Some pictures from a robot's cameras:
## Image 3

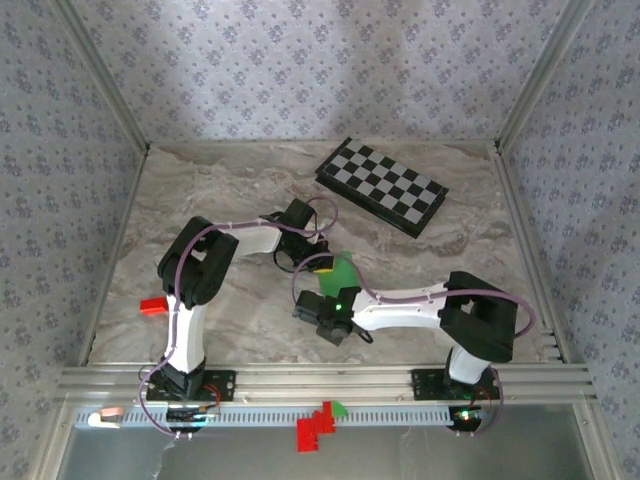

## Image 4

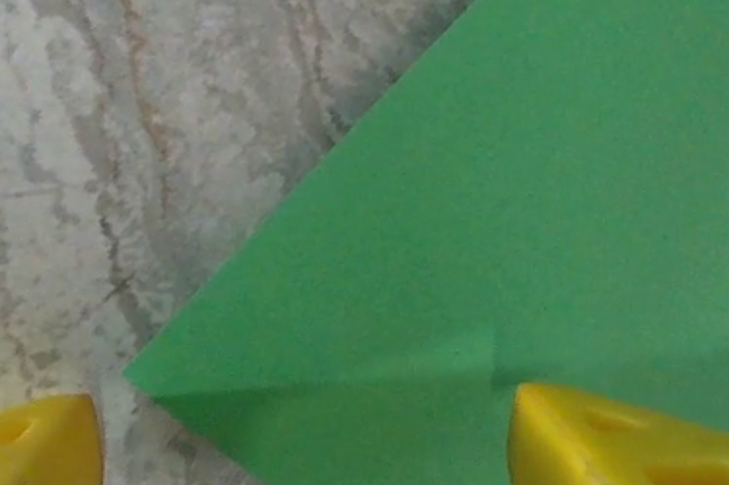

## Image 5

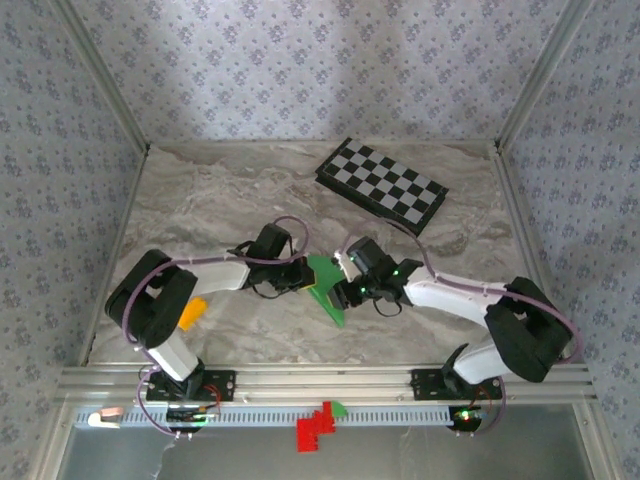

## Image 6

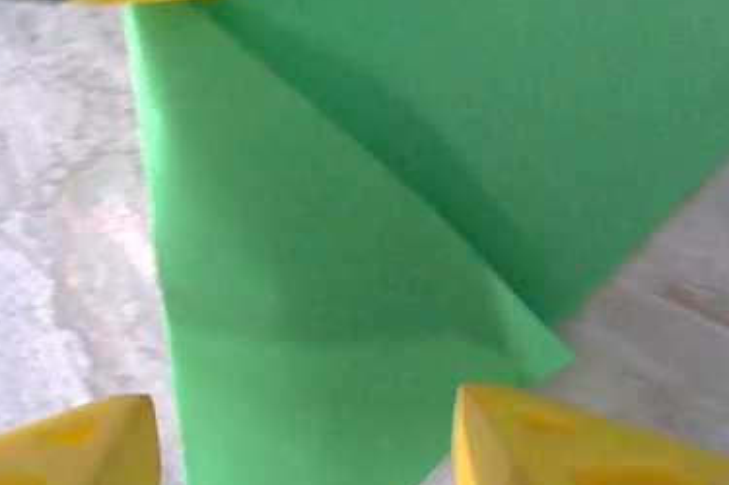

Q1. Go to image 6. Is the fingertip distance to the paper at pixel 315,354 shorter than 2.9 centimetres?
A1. No

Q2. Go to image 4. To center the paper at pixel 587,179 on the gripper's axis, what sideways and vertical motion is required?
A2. 4 centimetres right; 2 centimetres up

